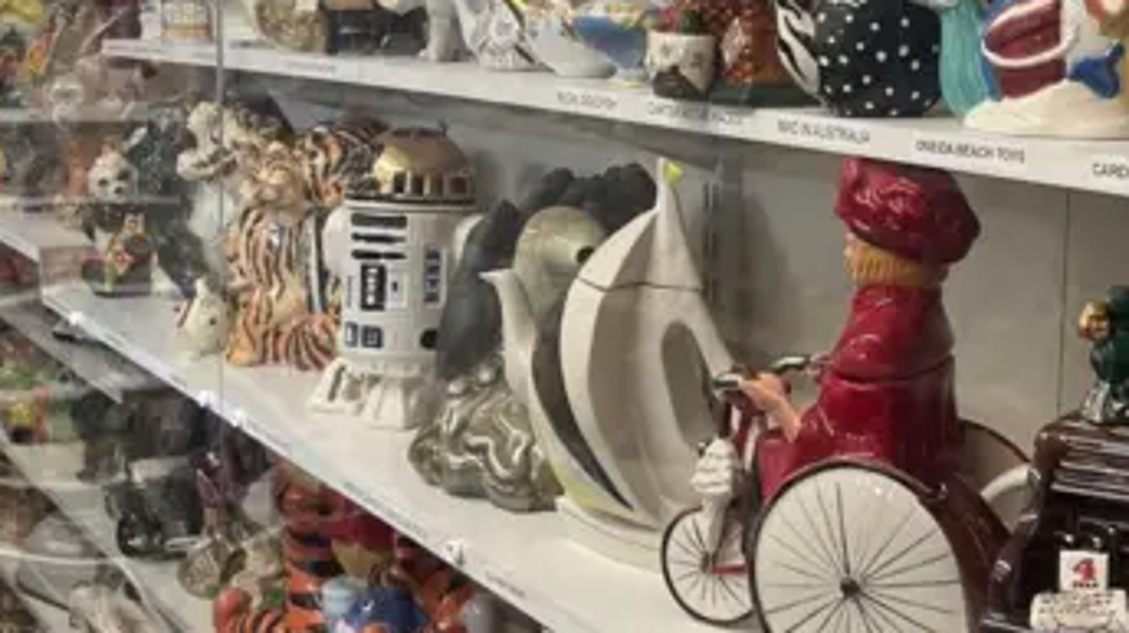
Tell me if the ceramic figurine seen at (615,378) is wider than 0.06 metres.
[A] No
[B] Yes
[B] Yes
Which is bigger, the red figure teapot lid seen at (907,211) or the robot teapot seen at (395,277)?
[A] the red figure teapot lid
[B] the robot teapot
[B] the robot teapot
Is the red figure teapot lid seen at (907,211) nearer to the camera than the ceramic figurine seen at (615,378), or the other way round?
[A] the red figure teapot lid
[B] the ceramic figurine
[A] the red figure teapot lid
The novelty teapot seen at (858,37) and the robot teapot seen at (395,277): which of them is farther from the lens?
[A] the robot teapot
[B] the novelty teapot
[A] the robot teapot
